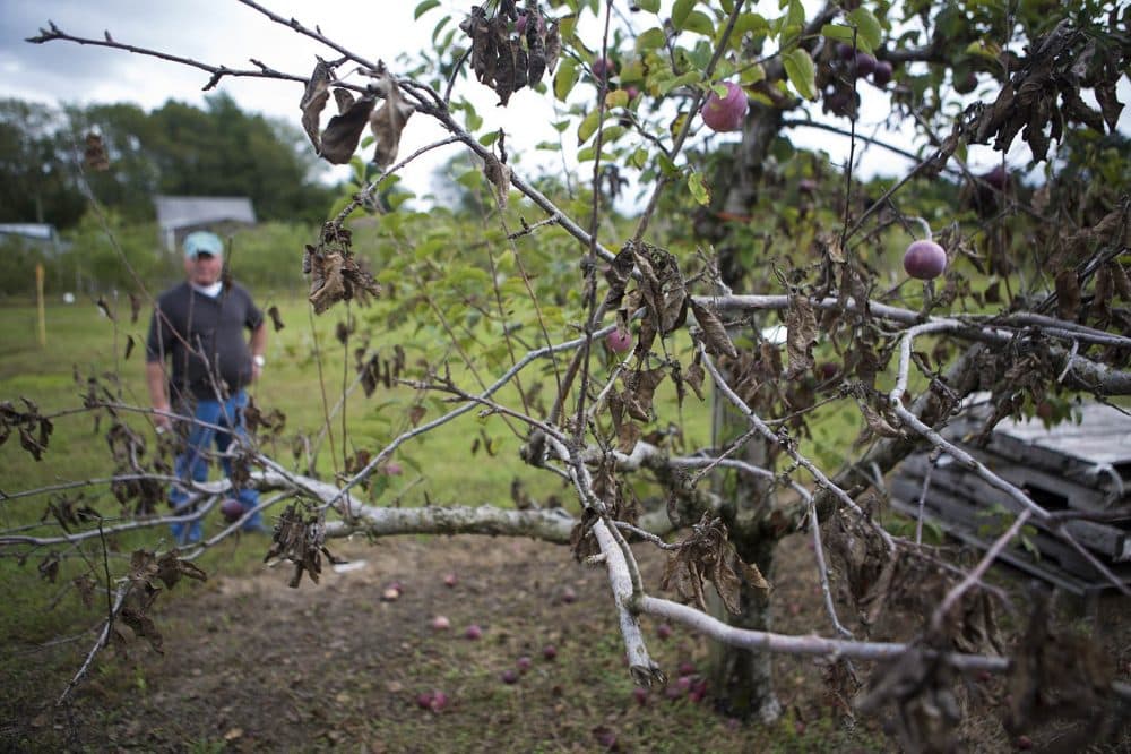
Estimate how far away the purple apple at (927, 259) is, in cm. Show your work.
Opposite edges: (902, 259), (947, 259)
Real size ≈ 10.7 cm
Size in the image = 947 − 902 = 45 px
Focal length ≈ 690 px
Distance = focal length × real size / size in the image = 690 × 10.7 / 45 = 164.1 cm
